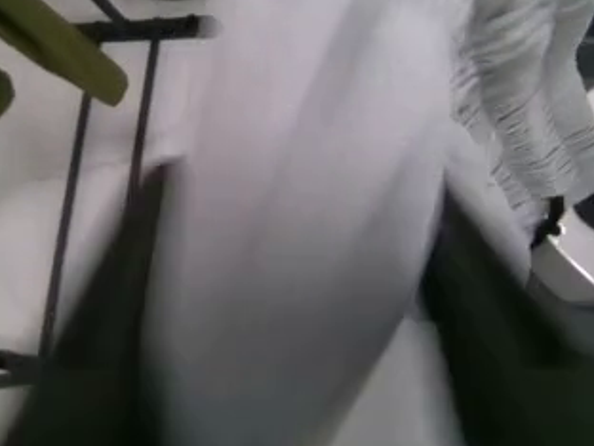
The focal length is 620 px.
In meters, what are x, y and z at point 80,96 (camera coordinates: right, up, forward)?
(-0.476, 0.279, 1.313)

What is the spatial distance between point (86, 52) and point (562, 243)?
683mm

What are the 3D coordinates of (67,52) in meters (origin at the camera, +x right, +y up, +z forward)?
(-0.311, 0.231, 0.802)

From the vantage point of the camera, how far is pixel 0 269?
1280 mm

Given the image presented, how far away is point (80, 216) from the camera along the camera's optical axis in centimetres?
125.7

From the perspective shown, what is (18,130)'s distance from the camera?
4.380 feet

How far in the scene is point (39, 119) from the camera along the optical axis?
4.355 ft

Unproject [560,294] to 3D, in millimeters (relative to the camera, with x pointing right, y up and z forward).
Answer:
(155, -42, 388)

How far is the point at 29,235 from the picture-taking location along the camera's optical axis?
1281 mm

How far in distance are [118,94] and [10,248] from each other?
0.54m

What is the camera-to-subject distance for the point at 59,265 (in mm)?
1245

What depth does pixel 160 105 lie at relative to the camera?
126.5cm

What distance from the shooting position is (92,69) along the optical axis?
86.3 cm

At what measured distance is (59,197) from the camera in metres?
1.28
